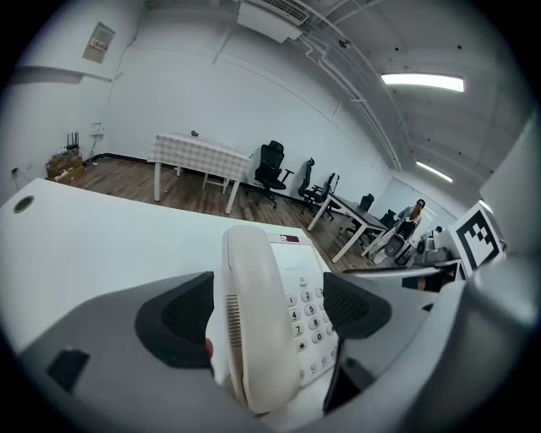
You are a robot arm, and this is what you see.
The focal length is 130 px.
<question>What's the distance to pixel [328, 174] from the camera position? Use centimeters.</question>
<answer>308.2</answer>
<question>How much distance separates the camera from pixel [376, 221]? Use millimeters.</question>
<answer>1723</answer>
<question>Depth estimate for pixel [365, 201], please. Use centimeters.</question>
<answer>260.2</answer>
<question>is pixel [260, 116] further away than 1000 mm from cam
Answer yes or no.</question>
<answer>Yes</answer>
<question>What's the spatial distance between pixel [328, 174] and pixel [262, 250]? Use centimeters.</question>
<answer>347.9</answer>
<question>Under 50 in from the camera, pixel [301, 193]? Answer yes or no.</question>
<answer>No</answer>
